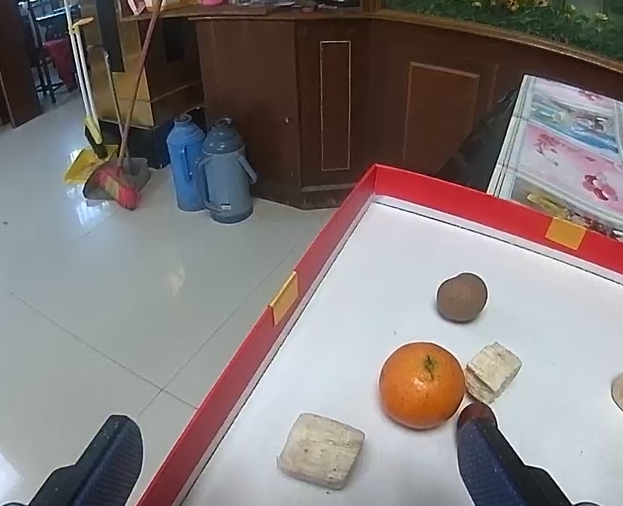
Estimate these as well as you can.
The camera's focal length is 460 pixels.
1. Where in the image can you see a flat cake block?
(321, 451)
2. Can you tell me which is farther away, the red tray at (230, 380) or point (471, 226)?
point (471, 226)
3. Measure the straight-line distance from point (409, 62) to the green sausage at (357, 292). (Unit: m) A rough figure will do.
I'd need a view that shows the green sausage, and this one doesn't.
